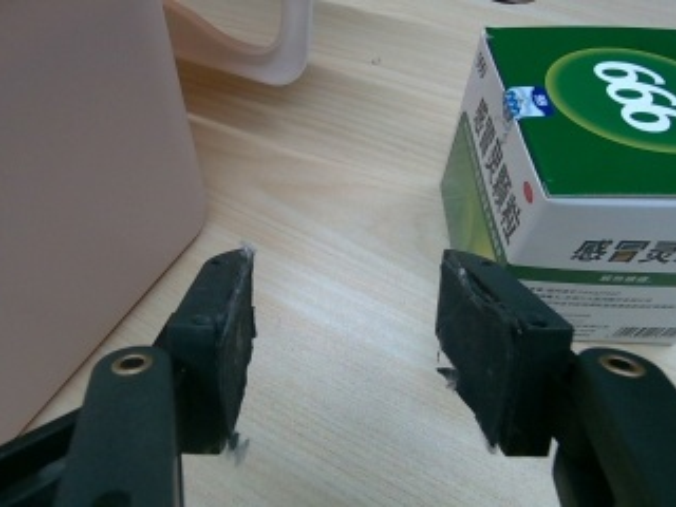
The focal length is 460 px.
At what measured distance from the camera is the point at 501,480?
0.148m

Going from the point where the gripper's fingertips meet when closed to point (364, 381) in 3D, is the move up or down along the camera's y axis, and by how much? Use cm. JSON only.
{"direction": "down", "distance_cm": 3.9}

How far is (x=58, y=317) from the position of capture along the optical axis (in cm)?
14.0

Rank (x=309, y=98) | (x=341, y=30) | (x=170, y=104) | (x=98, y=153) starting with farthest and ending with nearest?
(x=341, y=30) > (x=309, y=98) > (x=170, y=104) > (x=98, y=153)

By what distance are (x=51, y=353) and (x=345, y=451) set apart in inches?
4.00

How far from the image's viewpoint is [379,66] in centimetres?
29.0

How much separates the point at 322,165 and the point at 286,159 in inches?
0.75

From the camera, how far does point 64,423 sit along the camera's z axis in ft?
0.210

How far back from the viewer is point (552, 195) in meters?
0.120

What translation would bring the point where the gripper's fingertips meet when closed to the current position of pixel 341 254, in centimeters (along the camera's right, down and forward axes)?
(0.0, -0.6, 8.7)

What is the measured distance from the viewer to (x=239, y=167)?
9.03 inches

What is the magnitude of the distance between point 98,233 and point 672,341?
20.3 cm

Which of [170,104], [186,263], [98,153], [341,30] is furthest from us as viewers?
[341,30]

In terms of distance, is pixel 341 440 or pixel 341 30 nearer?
pixel 341 440

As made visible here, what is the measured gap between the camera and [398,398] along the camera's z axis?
16.2 cm

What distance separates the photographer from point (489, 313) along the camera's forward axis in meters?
0.080

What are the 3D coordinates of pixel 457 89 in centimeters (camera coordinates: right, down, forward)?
(7.0, -9.7, 27.6)

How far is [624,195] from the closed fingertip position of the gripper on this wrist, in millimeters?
74

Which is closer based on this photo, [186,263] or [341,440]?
[341,440]

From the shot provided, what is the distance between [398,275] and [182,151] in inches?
3.90

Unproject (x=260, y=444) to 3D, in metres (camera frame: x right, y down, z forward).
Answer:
(-0.026, 0.063, 0.150)

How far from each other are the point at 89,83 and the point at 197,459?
0.118 metres

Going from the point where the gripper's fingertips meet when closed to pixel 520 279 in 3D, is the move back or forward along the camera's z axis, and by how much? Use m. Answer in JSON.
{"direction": "forward", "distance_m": 0.032}

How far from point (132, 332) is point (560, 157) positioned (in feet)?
0.514

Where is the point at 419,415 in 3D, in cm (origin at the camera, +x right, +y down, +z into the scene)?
(2.7, 5.5, 15.9)

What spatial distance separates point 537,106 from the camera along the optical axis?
5.52 inches

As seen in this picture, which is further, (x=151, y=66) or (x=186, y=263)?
(x=186, y=263)
